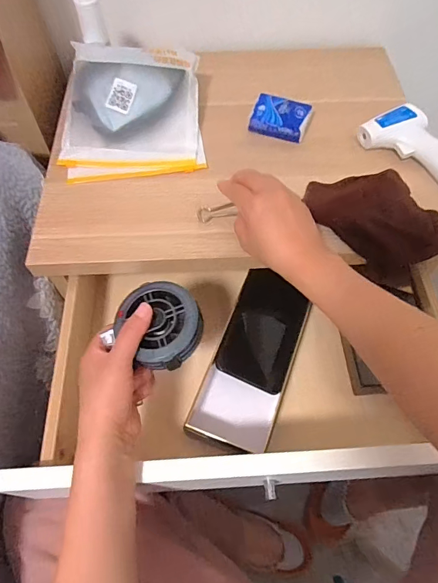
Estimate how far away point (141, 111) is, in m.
0.516
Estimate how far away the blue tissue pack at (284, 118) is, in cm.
55.3
